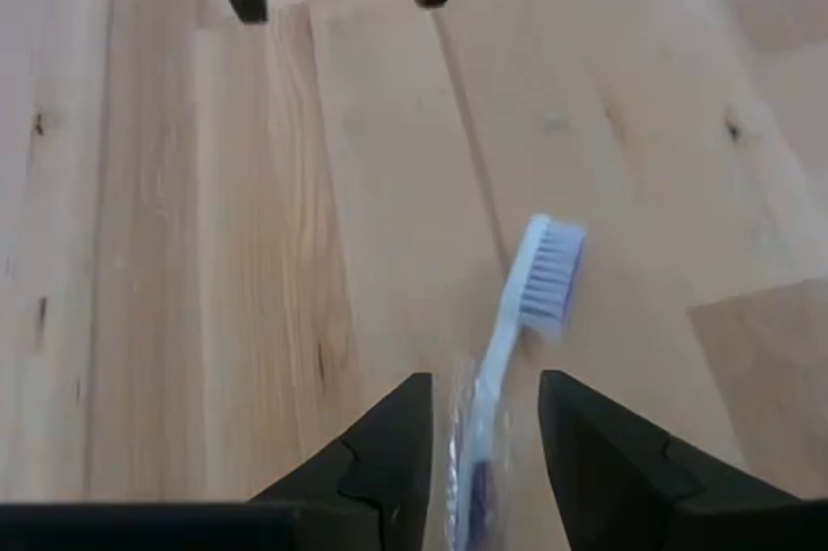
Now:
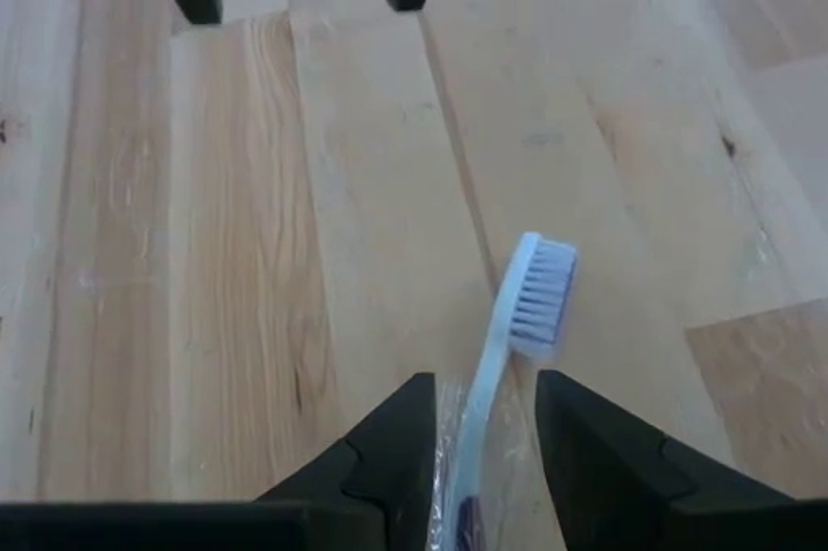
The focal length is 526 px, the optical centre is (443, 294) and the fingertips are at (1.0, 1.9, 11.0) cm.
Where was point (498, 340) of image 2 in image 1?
[509, 316]
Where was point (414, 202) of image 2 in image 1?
[429, 187]
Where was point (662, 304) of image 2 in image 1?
[667, 283]
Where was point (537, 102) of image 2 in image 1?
[549, 91]
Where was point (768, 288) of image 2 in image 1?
[768, 268]
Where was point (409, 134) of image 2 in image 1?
[425, 124]
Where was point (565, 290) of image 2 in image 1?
[573, 269]
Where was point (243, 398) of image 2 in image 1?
[271, 372]
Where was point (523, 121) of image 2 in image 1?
[536, 110]
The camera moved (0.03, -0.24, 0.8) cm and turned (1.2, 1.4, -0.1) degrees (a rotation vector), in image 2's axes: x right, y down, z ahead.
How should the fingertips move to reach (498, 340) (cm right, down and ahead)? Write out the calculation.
In image 1: (509, 316)
Lens distortion: small
Without the rotation = (509, 316) rotated by (-1.2, -1.4, 0.1) degrees = (496, 327)
Shift in y = 327 - 340 = -13 px
Pixels from centre = 327 - 294 = 33 px
Depth = (focal length × move down - pixels from centre × move ahead) / shift = (526 × (-0.24) - 33 × 0.8) / (-13) = (-126.24 - 26.4) / (-13) = -152.64 / (-13) = 11.7 cm
Right of the camera = (x - centre x) × depth / focal length = (498 - 443) × 11.7 / 526 = 1.2 cm
Down from the camera = (y - centre y) × depth / focal length = (340 - 294) × 11.7 / 526 = 1.0 cm
From the fingertips = (right, down, depth) - fingertips = (1.2, 1.0, 11.7) - (1.0, 1.9, 11.0) = (0.2, -0.9, 0.7) cm
Would closing now pinch that exact spot? maybe
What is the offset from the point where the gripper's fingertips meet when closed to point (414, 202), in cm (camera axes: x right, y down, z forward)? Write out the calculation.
In image 1: (429, 187)
Lens distortion: small
Without the rotation = (429, 187) rotated by (-1.2, -1.4, 0.1) degrees = (416, 198)
Shift in y = 198 - 202 = -4 px, too small to triangulate
Estimated depth ≈ 15.1 cm
Right of the camera = (x - centre x) × depth / focal length = (414 - 443) × 15.1 / 526 = -0.8 cm
Down from the camera = (y - centre y) × depth / focal length = (202 - 294) × 15.1 / 526 = -2.6 cm
From the fingertips = (right, down, depth) - fingertips = (-0.8, -2.6, 15.1) - (1.0, 1.9, 11.0) = (-1.8, -4.5, 4.1) cm
Would closing now pinch that exact spot? no
